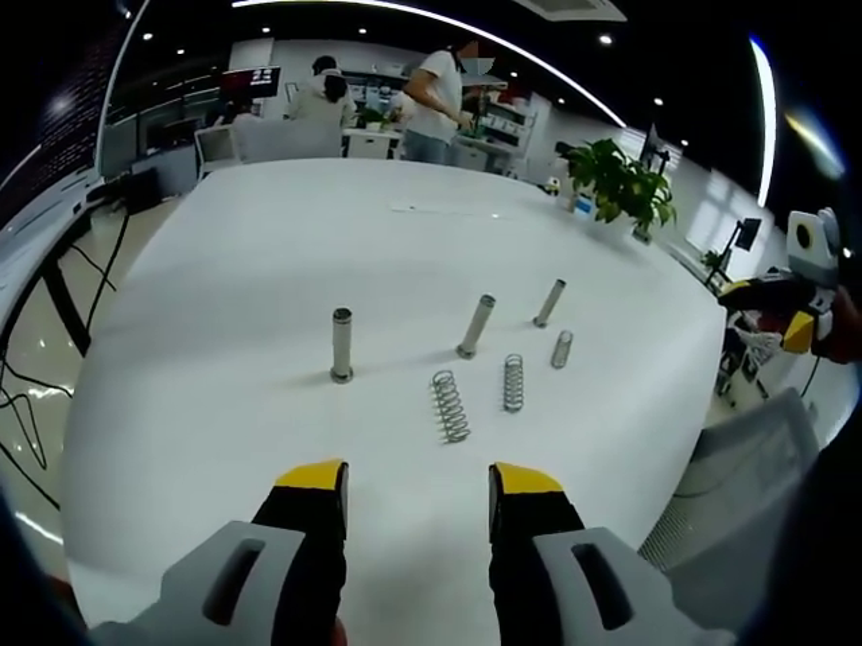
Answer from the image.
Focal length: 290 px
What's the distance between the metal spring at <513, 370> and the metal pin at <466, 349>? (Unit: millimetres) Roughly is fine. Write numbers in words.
Forty-seven millimetres.

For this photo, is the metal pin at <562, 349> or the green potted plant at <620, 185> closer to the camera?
The metal pin.

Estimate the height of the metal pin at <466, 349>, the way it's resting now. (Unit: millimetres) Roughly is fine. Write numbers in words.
Fifty-eight millimetres.

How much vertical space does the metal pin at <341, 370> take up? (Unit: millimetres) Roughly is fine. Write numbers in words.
Fifty-nine millimetres.

